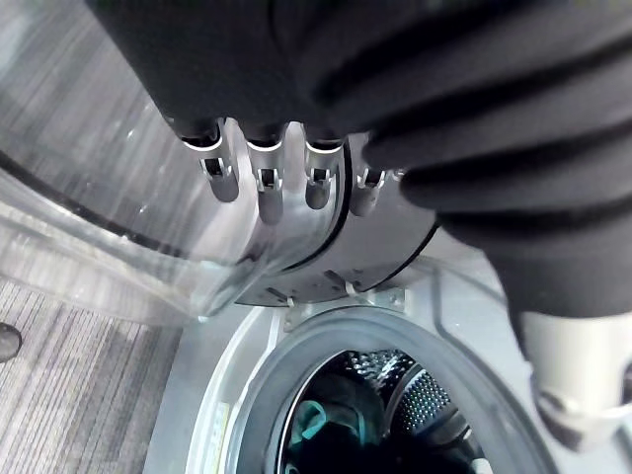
**delta depth pixel <280, 434> vs pixel <401, 290>?**
10.5 cm

**checking depth order, pixel <483, 433> or pixel <334, 127> nearer the camera?**
pixel <334, 127>

**As seen in the photo, which lies farther from the camera: pixel <158, 213> or pixel <415, 75>?**
pixel <158, 213>

**Please determine how far apart pixel <280, 434> and pixel <401, 290> are.**
28.1 cm

